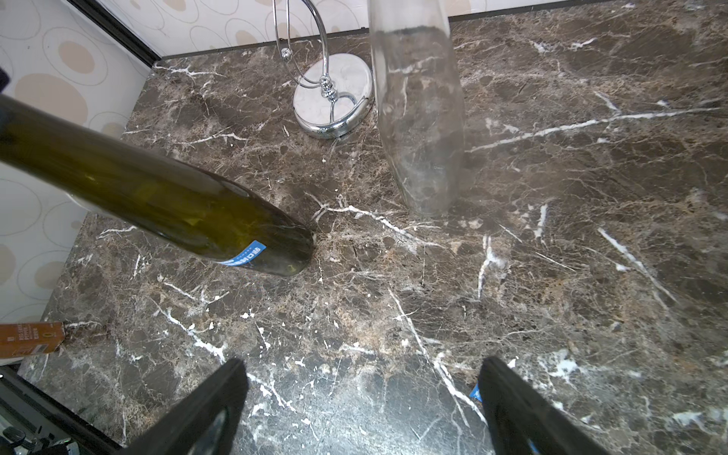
fingertip approach offset of the blue label at [256, 247]: 16.3 centimeters
sideways move to the blue label at [256, 247]: Left by 11.2 centimeters
